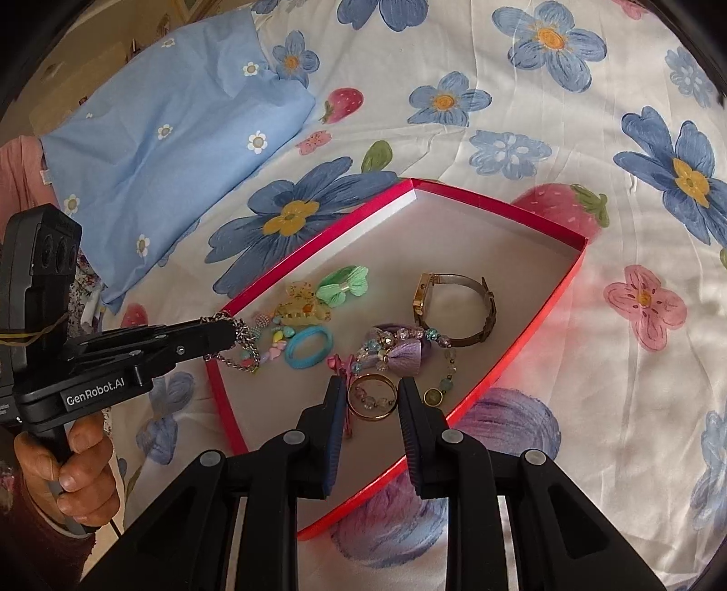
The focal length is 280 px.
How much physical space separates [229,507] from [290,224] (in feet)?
1.12

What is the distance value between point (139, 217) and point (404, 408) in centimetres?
61.3

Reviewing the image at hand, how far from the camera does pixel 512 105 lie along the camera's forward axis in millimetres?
303

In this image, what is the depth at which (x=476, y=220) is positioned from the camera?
251 mm

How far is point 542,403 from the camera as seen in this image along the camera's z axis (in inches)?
5.27

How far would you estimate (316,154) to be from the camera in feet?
1.48

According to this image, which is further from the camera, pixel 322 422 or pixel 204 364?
pixel 204 364

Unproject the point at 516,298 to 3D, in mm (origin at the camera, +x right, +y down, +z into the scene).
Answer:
(108, -10, 184)

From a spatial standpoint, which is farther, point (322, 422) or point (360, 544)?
point (360, 544)

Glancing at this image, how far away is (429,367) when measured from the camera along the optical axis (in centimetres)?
17.2

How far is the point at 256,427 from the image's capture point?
184mm

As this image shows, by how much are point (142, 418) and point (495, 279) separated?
0.38 m

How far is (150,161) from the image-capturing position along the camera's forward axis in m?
0.44

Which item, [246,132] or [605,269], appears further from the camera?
[246,132]

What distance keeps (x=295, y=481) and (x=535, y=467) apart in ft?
0.23

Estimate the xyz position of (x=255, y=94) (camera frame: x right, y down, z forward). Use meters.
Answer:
(-0.270, -0.513, 0.474)

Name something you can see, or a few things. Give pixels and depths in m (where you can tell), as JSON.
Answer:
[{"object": "purple bow", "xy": [402, 352], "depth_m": 0.174}, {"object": "gold ring", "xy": [371, 400]}, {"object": "red-rimmed box", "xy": [581, 240], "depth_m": 0.169}, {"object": "watch", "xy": [454, 309], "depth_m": 0.198}, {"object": "light blue pillow", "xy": [172, 150], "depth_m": 0.432}, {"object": "blue hair tie", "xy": [309, 348]}]

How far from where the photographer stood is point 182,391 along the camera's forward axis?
199mm
